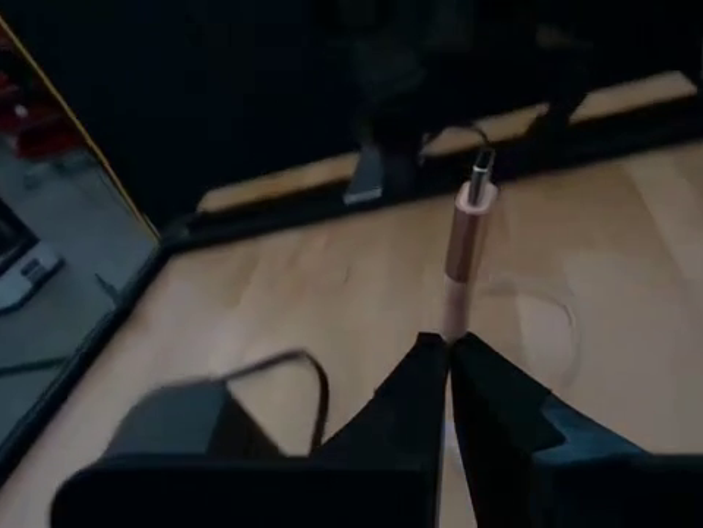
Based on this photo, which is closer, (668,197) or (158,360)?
(668,197)

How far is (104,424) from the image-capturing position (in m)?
0.483

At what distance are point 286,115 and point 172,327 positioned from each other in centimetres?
72.0

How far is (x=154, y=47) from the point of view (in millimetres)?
1146

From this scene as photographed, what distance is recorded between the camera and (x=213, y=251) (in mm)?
684

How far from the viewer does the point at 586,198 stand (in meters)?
0.469

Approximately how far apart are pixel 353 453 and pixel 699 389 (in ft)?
1.070

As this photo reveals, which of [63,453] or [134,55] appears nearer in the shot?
[63,453]

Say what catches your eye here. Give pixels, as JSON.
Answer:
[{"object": "pinkish plug sleeve", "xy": [450, 317]}]

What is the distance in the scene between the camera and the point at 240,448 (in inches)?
8.77

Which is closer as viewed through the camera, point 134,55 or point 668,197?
point 668,197

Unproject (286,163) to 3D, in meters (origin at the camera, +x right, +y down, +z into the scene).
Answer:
(-0.163, -0.255, 1.232)

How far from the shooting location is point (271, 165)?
4.102 feet

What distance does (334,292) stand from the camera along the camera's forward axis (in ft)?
1.654

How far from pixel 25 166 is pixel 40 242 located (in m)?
1.782

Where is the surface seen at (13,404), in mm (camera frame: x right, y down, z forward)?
(-1504, 628, 2260)

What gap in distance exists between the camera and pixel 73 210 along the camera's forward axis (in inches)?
161.02

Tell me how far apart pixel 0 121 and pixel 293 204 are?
4.662 metres
